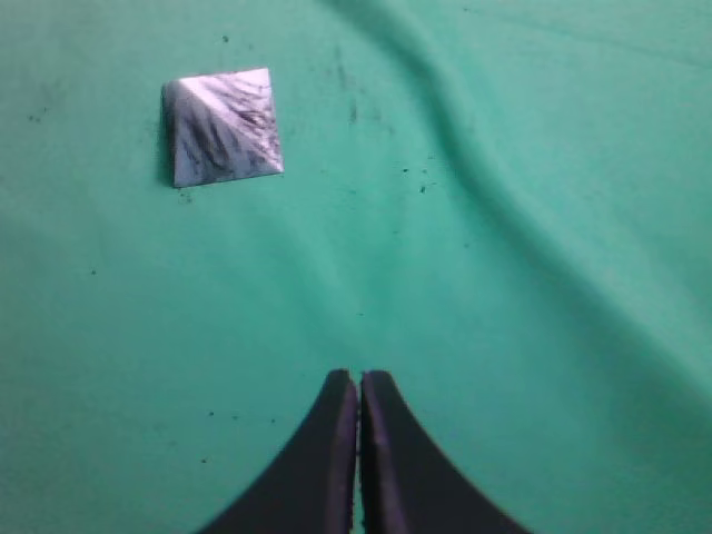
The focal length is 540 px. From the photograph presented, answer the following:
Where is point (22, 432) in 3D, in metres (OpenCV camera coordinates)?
(-0.180, 0.100, 0.295)

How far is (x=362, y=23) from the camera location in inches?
12.87

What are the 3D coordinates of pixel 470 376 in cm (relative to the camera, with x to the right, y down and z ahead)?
(5.9, 6.9, 29.0)

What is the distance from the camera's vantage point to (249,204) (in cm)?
31.1

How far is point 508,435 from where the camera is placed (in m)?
0.285

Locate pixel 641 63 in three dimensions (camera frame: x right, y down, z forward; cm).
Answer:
(16.0, -10.4, 31.2)

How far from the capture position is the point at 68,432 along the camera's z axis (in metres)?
0.294

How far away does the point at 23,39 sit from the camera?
33.6cm

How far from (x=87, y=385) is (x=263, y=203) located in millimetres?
137

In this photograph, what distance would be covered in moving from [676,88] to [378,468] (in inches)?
12.34

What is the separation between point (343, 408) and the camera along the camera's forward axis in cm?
9.5

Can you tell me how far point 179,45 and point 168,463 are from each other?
239mm

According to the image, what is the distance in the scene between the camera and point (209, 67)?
326 millimetres

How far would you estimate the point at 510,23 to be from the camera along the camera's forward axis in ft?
1.051

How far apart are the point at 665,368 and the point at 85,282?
1.040 feet

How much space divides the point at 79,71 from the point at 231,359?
7.74 inches

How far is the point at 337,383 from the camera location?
0.106m

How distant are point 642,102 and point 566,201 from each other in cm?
7.2
